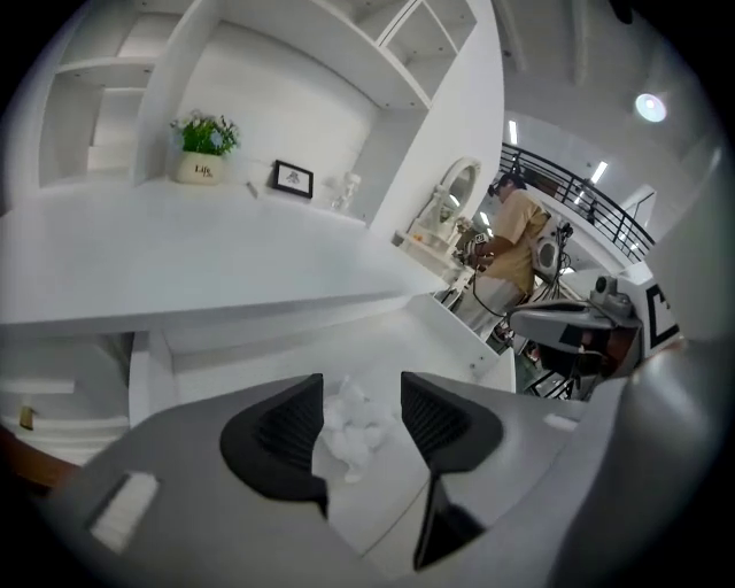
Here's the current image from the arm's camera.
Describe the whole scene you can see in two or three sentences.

Your gripper is in front of a white desk with shelves above it, and a crumpled white wad is visible between its black fingers. On the desktop are a potted plant with green leaves and pale flowers and a small picture in a black frame. To the right, a person in a tan top stands near a white table with an oval mirror, and a black railing runs along an upper level behind them.

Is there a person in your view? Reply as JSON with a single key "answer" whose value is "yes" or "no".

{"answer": "yes"}

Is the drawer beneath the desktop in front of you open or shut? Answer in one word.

Open

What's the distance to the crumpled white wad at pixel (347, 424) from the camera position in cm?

about 16.4 cm

